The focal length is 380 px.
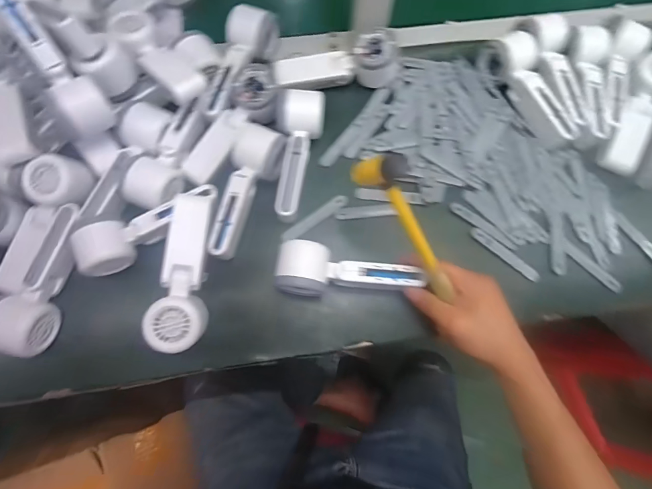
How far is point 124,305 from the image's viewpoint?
56.1cm

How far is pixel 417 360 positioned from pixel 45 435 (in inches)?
32.75

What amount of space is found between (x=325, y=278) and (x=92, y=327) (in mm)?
361

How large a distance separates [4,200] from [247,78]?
300mm

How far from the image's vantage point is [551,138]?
50.1 cm

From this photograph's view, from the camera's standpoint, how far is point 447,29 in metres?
0.548

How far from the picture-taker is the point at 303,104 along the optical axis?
17.71 inches

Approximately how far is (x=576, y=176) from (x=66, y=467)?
0.840m

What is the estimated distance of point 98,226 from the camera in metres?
0.404

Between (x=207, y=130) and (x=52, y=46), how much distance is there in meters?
0.167

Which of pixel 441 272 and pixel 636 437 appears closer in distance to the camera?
pixel 441 272

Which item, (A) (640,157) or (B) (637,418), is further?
(B) (637,418)

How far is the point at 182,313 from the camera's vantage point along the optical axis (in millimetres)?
383

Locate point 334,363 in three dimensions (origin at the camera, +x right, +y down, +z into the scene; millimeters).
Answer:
(22, 343, 1088)

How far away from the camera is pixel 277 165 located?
1.498 feet

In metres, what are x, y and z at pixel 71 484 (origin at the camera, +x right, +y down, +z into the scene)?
(-0.387, 0.365, 0.567)

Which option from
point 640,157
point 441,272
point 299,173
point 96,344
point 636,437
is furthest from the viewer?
point 636,437

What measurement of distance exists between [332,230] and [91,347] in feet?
1.273

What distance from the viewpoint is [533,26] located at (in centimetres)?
49.5

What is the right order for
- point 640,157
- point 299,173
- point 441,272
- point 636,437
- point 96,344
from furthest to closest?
point 636,437 > point 96,344 > point 640,157 > point 299,173 > point 441,272

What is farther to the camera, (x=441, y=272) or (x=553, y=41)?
(x=553, y=41)

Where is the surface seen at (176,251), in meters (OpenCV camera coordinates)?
(-0.158, 0.007, 0.394)

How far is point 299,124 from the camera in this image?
17.93 inches
